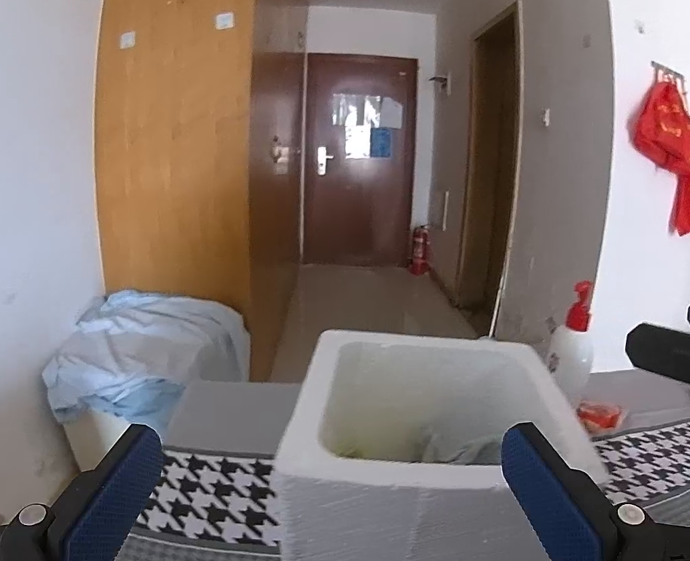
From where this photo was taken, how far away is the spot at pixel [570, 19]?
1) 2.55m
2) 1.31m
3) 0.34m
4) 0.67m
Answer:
2
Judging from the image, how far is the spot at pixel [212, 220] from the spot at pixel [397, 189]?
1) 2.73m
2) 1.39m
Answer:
1
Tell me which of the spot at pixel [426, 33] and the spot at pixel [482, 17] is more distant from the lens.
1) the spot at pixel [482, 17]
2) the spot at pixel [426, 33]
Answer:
2
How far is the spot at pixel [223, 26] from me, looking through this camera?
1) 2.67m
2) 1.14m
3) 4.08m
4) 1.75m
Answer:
2
